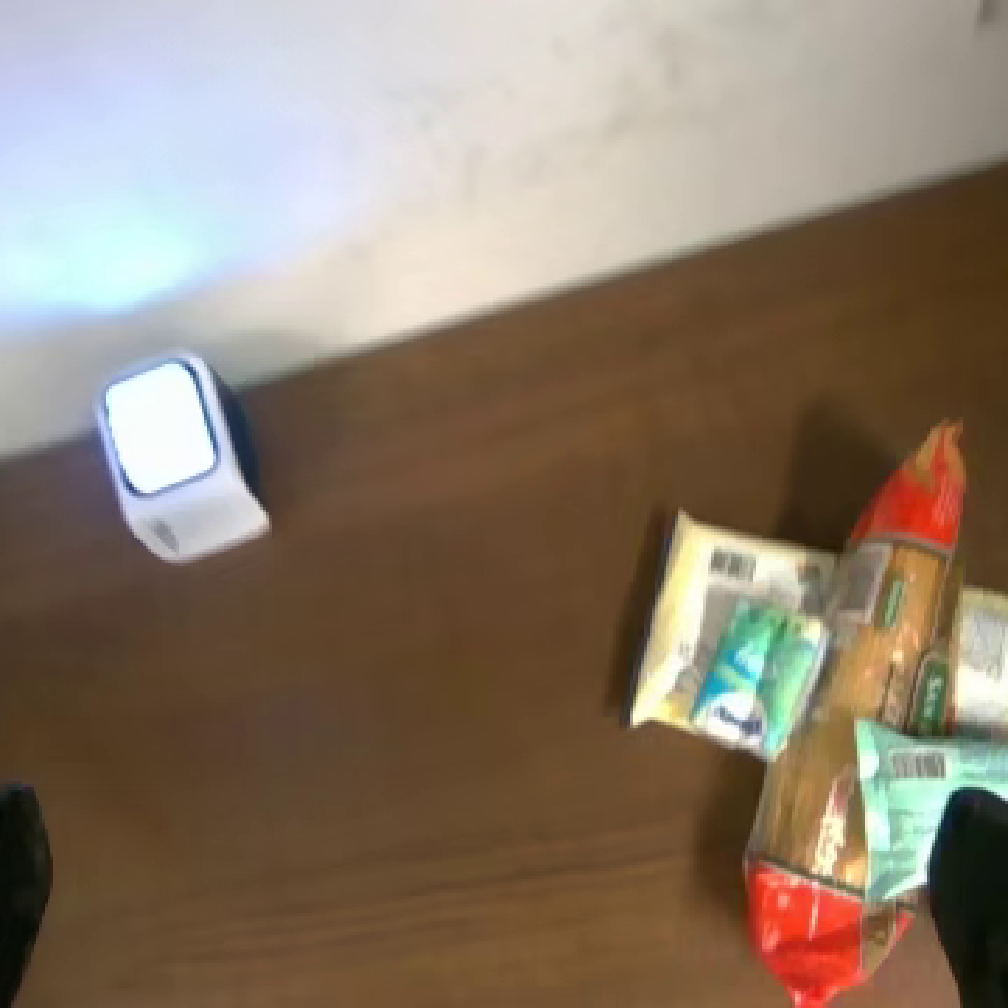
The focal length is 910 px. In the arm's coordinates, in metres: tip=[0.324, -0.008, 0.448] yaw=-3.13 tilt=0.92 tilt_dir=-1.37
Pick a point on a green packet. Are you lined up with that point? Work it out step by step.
Green packet: at (914, 768)
Where the gripper would land, going straight down: (682, 934)
Offset right in the image ≈ 0.118 m
Offset up in the image ≈ 0.071 m
Image right, in the arm's axes = (cos(yaw), sin(yaw)) = (cos(-3.13), sin(-3.13)) = (-1.000, -0.012)
Image up, in the arm's axes = (-sin(yaw), cos(yaw)) = (0.012, -1.000)
Move = offset right × image right + offset up × image up = 0.118 × (-1.000, -0.012) + 0.071 × (0.012, -1.000) = (-0.117, -0.072) m
New position = tip + move = (0.324, -0.008) + (-0.117, -0.072) = (0.207, -0.080) m
Length of the move = √((-0.117)² + (-0.072)²) = 0.137 m
Lined up (within 0.02 m)? 0.137 ≥ 0.02, so no
